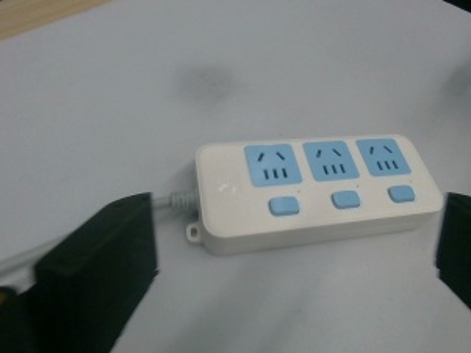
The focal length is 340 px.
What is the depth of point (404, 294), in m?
0.221
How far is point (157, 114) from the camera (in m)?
0.279
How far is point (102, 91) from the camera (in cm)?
28.4
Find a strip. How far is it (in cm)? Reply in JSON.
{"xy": [315, 192], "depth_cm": 22.1}
